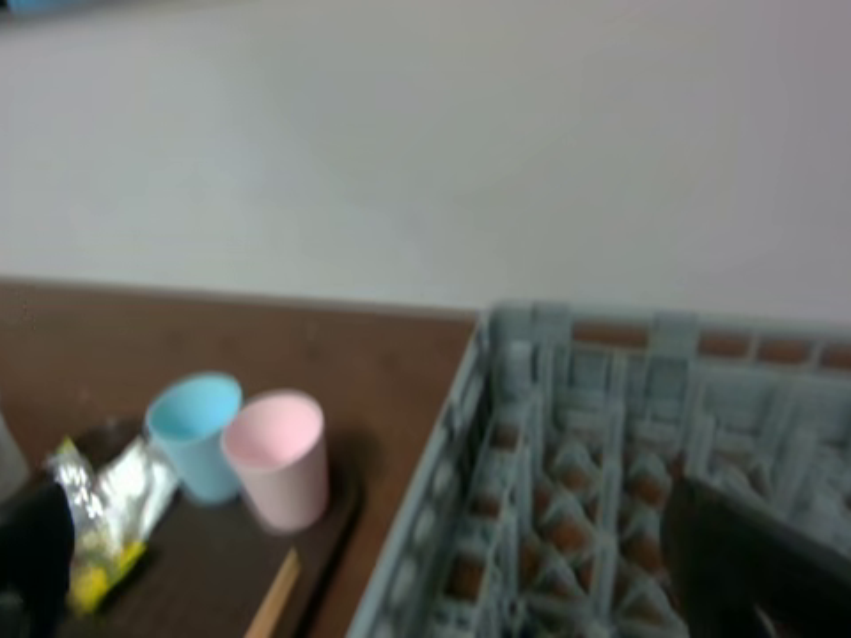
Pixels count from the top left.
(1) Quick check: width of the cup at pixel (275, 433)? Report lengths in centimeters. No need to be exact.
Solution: 7 centimeters
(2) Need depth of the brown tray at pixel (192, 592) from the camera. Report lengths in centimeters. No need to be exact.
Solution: 41 centimeters
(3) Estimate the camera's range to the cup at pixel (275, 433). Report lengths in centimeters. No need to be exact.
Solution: 45 centimeters
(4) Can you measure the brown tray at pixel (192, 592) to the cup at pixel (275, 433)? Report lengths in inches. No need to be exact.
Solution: 5 inches
